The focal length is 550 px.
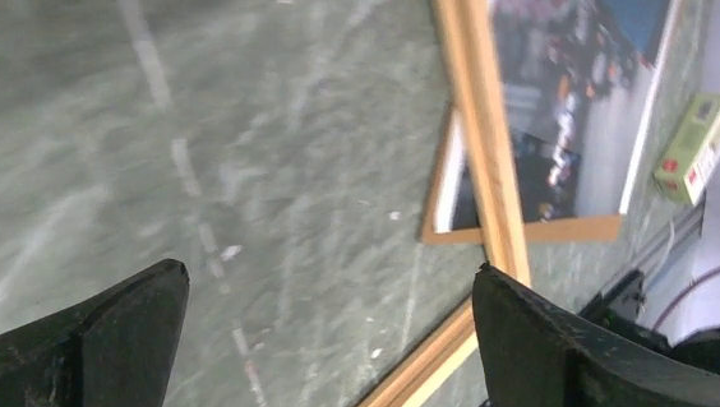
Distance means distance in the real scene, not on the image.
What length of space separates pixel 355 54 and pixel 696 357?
43.4 centimetres

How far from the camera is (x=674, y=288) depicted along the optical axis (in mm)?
747

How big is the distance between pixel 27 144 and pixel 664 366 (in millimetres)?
208

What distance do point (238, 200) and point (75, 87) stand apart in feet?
0.288

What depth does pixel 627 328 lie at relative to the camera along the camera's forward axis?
1.891 ft

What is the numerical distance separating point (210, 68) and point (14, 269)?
0.366 ft

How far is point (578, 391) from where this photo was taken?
3.20 inches

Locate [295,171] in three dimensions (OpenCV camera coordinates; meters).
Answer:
(-0.033, -0.016, 0.282)

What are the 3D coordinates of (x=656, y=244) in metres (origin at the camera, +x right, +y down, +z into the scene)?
(0.355, 0.049, 0.663)

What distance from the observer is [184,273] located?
147 millimetres

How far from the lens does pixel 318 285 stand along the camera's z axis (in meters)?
0.314

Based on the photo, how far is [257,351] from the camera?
0.296 metres

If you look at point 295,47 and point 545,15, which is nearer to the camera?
point 295,47

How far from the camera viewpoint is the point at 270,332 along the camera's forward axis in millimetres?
299

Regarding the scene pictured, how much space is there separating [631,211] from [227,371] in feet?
1.545

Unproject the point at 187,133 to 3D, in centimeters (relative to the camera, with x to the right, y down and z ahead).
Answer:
(-7.5, -3.0, 23.7)

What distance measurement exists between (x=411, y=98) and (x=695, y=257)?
638mm

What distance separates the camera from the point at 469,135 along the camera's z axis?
351 millimetres

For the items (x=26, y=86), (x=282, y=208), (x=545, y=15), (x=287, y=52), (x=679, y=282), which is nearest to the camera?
(x=26, y=86)

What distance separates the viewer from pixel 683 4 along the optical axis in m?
0.540

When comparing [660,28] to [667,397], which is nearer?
[667,397]

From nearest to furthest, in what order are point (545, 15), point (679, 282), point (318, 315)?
point (318, 315)
point (545, 15)
point (679, 282)

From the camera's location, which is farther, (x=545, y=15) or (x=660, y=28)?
(x=660, y=28)
